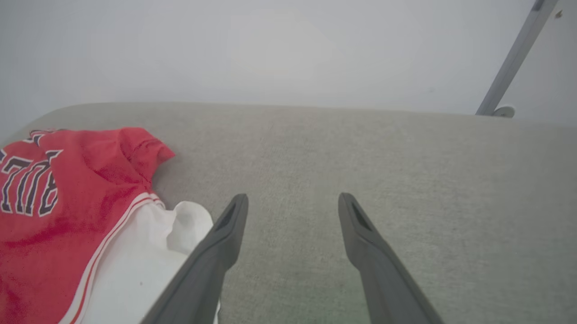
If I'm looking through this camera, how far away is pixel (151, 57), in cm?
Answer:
Around 52.5 centimetres
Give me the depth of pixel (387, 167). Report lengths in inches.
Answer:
Around 9.4 inches
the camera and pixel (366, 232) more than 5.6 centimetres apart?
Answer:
Yes
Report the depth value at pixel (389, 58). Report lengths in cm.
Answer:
Around 42.7 centimetres
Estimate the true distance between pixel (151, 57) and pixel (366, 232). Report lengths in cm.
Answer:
Around 63.2 centimetres
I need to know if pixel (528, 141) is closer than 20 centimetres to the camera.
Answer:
No
